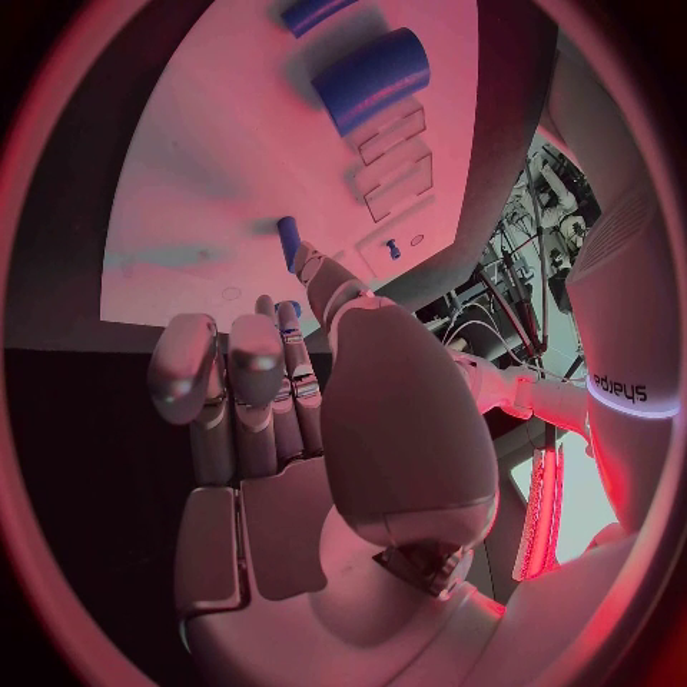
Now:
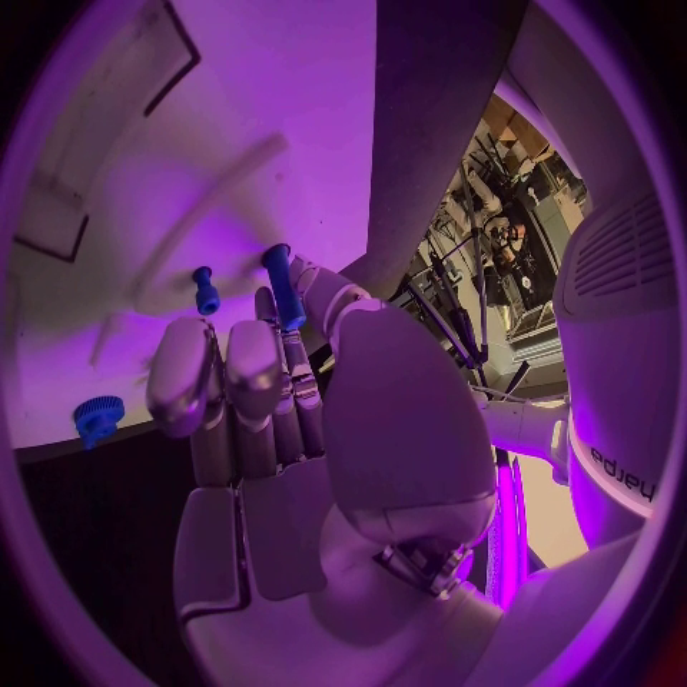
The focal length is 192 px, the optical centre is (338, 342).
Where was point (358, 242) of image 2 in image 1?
[450, 237]
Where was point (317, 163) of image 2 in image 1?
[441, 202]
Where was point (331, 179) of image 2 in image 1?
[445, 208]
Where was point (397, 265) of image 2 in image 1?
[471, 255]
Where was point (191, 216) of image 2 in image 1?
[398, 218]
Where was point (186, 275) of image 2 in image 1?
[384, 240]
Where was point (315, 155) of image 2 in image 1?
[441, 199]
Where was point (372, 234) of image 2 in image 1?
[458, 232]
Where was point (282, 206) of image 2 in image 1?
[425, 219]
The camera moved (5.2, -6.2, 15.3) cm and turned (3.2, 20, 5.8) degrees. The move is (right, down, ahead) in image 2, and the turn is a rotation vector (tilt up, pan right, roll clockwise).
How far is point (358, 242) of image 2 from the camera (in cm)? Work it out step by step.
In image 1: (450, 237)
Lens distortion: too large to triangulate
Depth by eye ≈ 19.7 cm
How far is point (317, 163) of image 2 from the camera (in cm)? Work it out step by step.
In image 1: (441, 202)
Lens distortion: too large to triangulate
Depth by eye ≈ 8.9 cm
